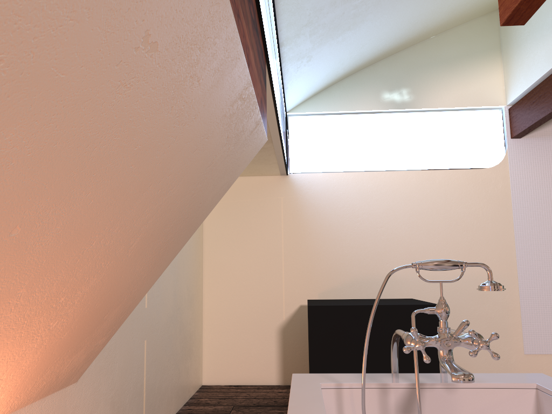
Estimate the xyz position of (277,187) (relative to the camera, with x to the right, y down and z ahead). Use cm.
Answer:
(1, -36, 448)

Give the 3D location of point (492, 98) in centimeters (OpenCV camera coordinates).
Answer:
(203, -120, 449)

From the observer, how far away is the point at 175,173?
1378 millimetres

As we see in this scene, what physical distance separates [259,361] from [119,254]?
314 cm

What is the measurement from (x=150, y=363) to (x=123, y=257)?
1.65m

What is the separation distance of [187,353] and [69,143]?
10.5 feet

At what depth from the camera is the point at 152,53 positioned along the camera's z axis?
894 mm

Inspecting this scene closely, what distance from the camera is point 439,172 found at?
441 centimetres

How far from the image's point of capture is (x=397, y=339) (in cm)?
154

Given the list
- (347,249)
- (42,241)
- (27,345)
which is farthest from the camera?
(347,249)

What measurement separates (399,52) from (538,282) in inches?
97.8

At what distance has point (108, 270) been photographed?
4.68 ft

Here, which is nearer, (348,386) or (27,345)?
(27,345)

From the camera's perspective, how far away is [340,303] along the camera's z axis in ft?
11.4

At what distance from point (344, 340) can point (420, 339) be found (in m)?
2.01

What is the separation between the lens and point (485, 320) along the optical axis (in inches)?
167

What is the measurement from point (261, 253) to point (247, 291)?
0.38 m

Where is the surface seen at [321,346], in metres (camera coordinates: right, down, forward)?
(0.31, 0.81, 3.21)

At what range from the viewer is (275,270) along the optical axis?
14.4 feet

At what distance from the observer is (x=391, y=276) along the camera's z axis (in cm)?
431

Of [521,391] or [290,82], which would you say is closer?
[521,391]

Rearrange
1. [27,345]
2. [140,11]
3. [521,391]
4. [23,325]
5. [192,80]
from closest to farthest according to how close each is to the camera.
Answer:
[140,11], [192,80], [23,325], [27,345], [521,391]

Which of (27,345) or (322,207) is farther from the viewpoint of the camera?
(322,207)
